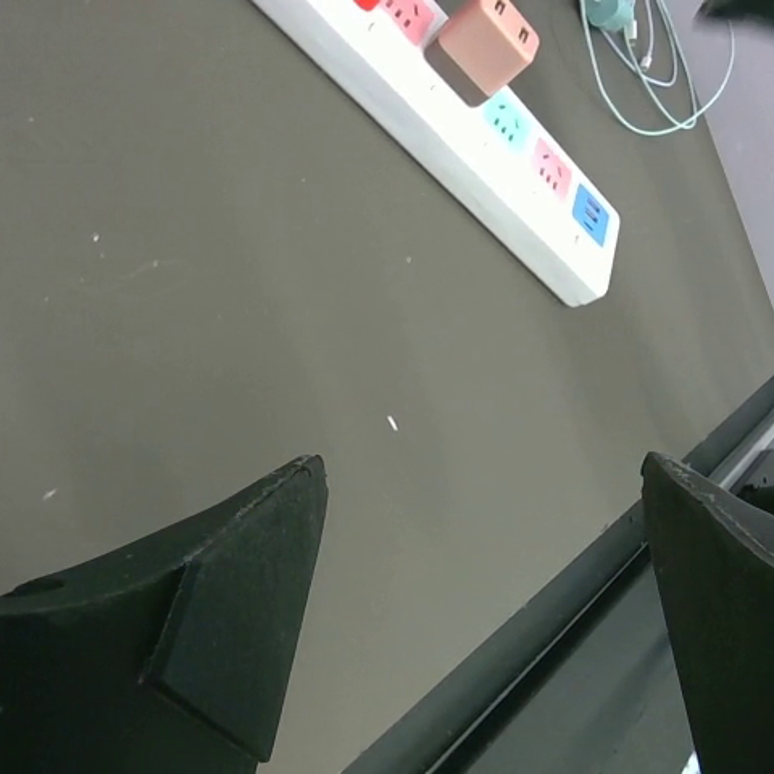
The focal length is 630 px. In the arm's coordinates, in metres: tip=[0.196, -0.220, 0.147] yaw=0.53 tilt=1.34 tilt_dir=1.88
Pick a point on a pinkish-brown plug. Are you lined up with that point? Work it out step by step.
Pinkish-brown plug: at (489, 45)
Going straight down, the gripper lands at: (240, 531)
Offset right in the picture ~ 0.060 m
Offset up in the picture ~ 0.242 m
Picture right, in the arm's axes = (cos(yaw), sin(yaw)) = (cos(0.53), sin(0.53)) = (0.863, 0.506)
Picture up, in the arm's axes = (-sin(yaw), cos(yaw)) = (-0.506, 0.863)
Move = offset right * picture right + offset up * picture up = 0.060 * (0.863, 0.506) + 0.242 * (-0.506, 0.863) = (-0.071, 0.239) m
New position = tip + move = (0.196, -0.220) + (-0.071, 0.239) = (0.125, 0.019) m
Length of the move = sqrt((-0.071)**2 + 0.239**2) = 0.249 m
Lined up (within 0.02 m)? 0.249 >= 0.02, so no
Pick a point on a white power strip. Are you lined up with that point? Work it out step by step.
White power strip: at (521, 194)
Going straight down, the gripper lands at: (240, 531)
Offset right in the picture ~ 0.122 m
Offset up in the picture ~ 0.204 m
Picture right, in the arm's axes = (cos(yaw), sin(yaw)) = (cos(0.53), sin(0.53)) = (0.863, 0.506)
Picture up, in the arm's axes = (-sin(yaw), cos(yaw)) = (-0.506, 0.863)
Move = offset right * picture right + offset up * picture up = 0.122 * (0.863, 0.506) + 0.204 * (-0.506, 0.863) = (0.002, 0.238) m
New position = tip + move = (0.196, -0.220) + (0.002, 0.238) = (0.198, 0.018) m
Length of the move = sqrt(0.002**2 + 0.238**2) = 0.238 m
Lined up (within 0.02 m)? 0.238 >= 0.02, so no
